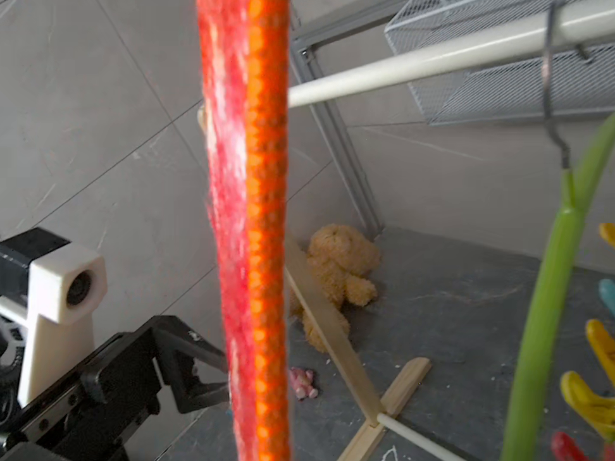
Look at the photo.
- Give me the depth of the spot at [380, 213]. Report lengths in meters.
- Around 1.00 m.
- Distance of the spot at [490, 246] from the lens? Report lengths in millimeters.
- It's about 789 mm away.
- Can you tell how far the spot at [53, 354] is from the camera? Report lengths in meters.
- Around 0.21 m.
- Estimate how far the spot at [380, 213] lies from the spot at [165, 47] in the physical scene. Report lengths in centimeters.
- Looks like 55 cm.
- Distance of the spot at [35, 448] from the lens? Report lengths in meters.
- It's about 0.18 m away.
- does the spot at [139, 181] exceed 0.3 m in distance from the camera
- yes
